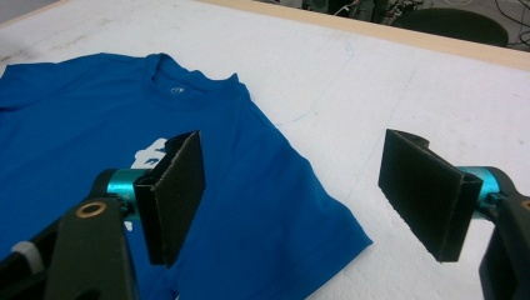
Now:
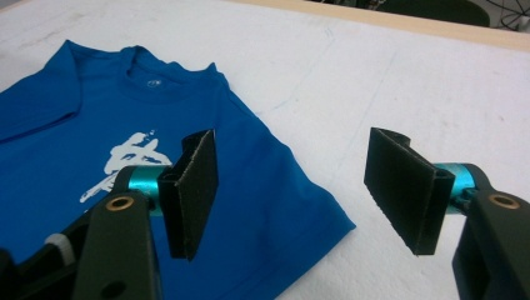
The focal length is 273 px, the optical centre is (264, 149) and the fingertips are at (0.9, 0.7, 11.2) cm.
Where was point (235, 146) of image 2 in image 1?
[255, 157]
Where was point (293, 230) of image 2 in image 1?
[310, 243]
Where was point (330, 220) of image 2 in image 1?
[347, 235]
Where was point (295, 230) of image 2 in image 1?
[313, 243]
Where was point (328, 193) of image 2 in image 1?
[345, 207]
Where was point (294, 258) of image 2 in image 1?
[311, 270]
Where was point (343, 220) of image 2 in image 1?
[360, 235]
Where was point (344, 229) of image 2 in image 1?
[361, 244]
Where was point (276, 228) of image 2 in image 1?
[294, 240]
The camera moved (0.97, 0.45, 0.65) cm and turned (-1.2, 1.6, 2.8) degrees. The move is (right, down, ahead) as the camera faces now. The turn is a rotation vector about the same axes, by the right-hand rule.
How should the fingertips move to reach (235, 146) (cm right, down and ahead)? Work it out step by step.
Same point in image 1: (255, 157)
Lens distortion: small
With the camera's turn undone = (255, 157) rotated by (1.2, -1.6, -2.8) degrees = (248, 152)
Parallax in x = 248 - 235 = 13 px
Pixels from centre = 248 - 264 = -16 px
Depth = (focal length * move right - pixels from centre * move ahead) / parallax = (273 * 0.97 - (-16) * 0.65) / 13 = (264.81 - (-10.4)) / 13 = 275.21 / 13 = 21.2 cm
Right of the camera = (x - centre x) * depth / focal length = (235 - 264) * 21.2 / 273 = -2.3 cm
Down from the camera = (y - centre y) * depth / focal length = (146 - 149) * 21.2 / 273 = -0.2 cm
Offset = (right, down, depth) - fingertips = (-2.3, -0.2, 21.2) - (0.9, 0.7, 11.2) = (-3.2, -0.9, 10.0) cm
Between the fingers? no
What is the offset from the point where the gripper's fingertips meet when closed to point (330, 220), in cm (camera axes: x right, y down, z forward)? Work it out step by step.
Same point in image 1: (347, 235)
Lens distortion: small
With the camera's turn undone = (347, 235) rotated by (1.2, -1.6, -2.8) degrees = (342, 224)
Parallax in x = 342 - 330 = 12 px
Pixels from centre = 342 - 264 = 78 px
Depth = (focal length * move right - pixels from centre * move ahead) / parallax = (273 * 0.97 - 78 * 0.65) / 12 = (264.81 - 50.7) / 12 = 214.11 / 12 = 17.8 cm
Right of the camera = (x - centre x) * depth / focal length = (330 - 264) * 17.8 / 273 = 4.3 cm
Down from the camera = (y - centre y) * depth / focal length = (220 - 149) * 17.8 / 273 = 4.6 cm
Offset = (right, down, depth) - fingertips = (4.3, 4.6, 17.8) - (0.9, 0.7, 11.2) = (3.4, 3.9, 6.6) cm
Between the fingers? no
